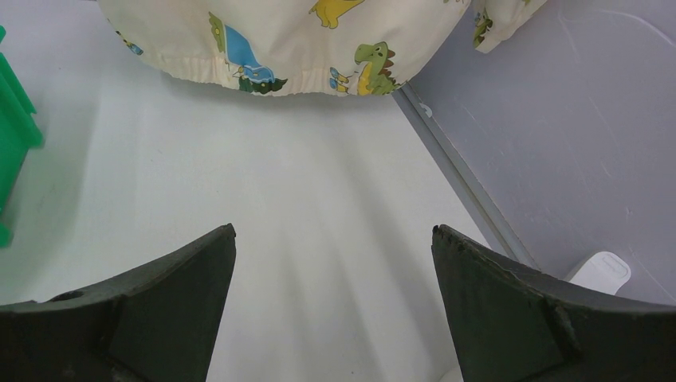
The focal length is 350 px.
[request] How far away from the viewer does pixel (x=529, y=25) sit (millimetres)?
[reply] 322 mm
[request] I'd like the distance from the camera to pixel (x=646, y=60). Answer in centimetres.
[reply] 24.8 cm
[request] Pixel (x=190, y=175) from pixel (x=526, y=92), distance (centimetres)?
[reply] 32.3 cm
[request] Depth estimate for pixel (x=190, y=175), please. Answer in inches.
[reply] 11.0 in
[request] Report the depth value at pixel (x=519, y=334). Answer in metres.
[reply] 0.079 m
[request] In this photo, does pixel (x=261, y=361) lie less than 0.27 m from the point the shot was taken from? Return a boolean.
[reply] true
